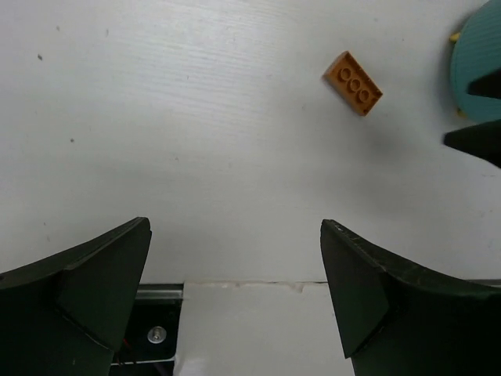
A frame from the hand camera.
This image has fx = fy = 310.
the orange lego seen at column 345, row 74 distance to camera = 32.2 centimeters.
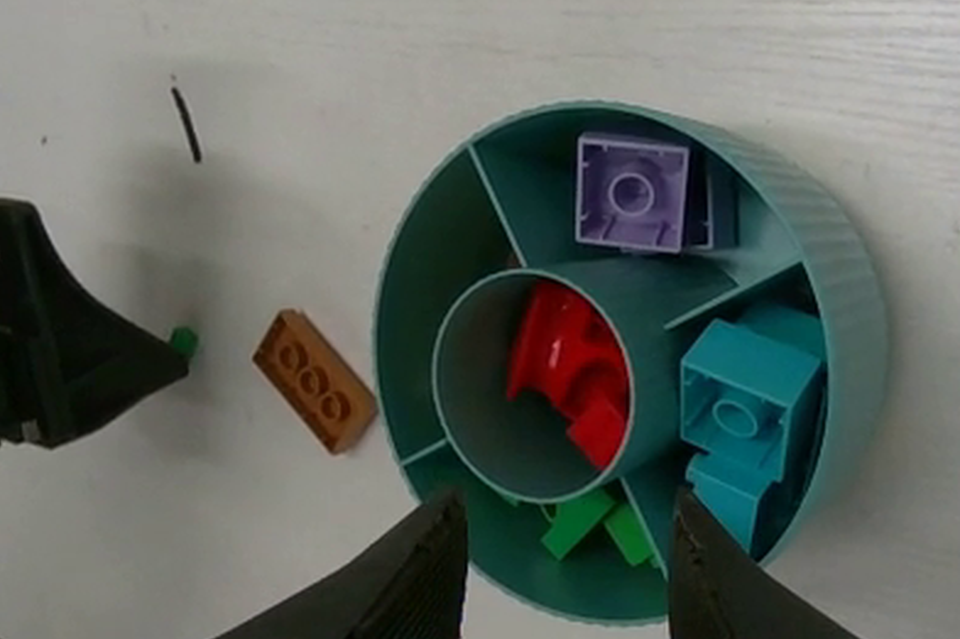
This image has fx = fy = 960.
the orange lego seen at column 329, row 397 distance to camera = 43.4 centimeters.
